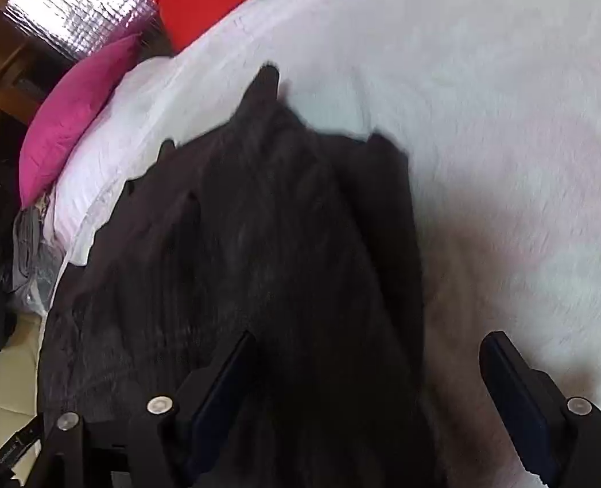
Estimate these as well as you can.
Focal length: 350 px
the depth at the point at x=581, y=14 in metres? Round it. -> 0.13
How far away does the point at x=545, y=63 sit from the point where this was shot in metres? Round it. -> 0.14
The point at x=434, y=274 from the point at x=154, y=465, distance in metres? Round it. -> 0.13
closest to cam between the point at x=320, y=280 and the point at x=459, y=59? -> point at x=320, y=280
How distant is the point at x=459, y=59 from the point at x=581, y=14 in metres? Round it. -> 0.09
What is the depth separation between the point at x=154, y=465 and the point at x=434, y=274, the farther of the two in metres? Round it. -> 0.09
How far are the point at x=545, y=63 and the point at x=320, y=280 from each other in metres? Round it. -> 0.17
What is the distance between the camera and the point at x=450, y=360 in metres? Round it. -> 0.13
